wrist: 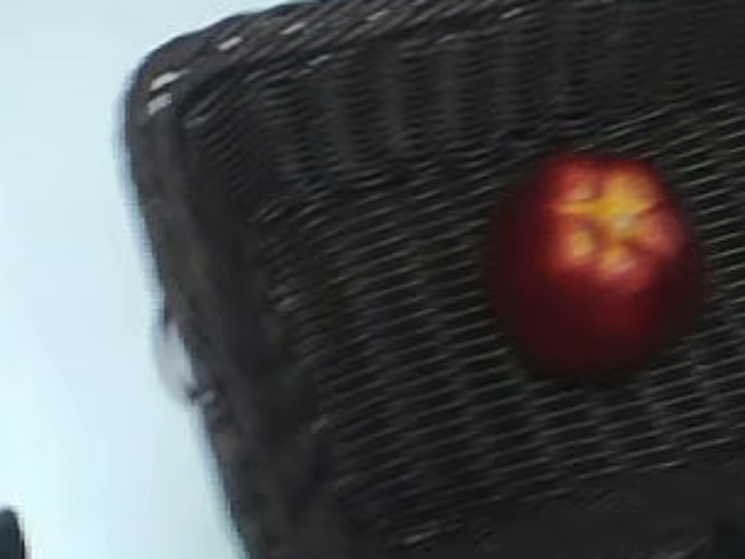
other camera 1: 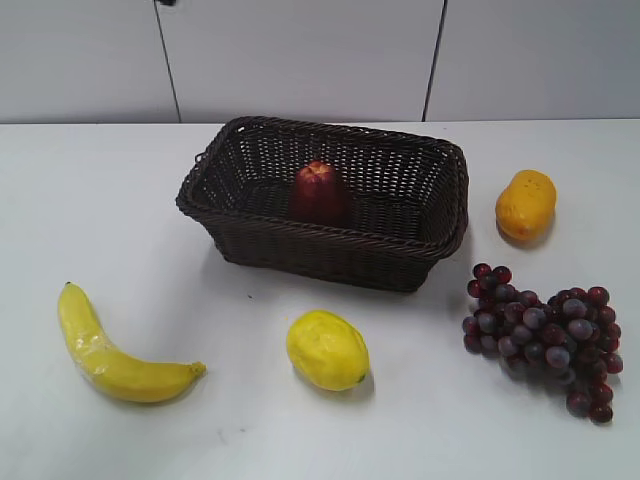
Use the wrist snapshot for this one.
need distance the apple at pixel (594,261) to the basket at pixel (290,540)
~145 millimetres
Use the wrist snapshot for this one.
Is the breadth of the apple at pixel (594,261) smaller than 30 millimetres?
no
